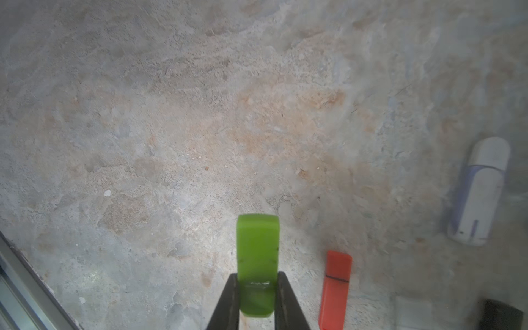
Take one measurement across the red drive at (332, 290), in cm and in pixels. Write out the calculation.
True span: about 1.8 cm
Edges: (323, 289), (348, 292)
Span in pixels = sqrt((348 - 323)^2 + (292 - 289)^2) = 25 px
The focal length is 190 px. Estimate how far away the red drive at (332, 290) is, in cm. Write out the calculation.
Depth = focal length * true span / span in pixels = 190 * 1.8 / 25 = 13.7 cm
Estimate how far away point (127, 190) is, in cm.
19.5
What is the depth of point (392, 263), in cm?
13.8
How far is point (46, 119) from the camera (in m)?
0.229
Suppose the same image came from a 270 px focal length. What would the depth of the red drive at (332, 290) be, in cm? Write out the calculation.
Depth = focal length * true span / span in pixels = 270 * 1.8 / 25 = 19.4 cm
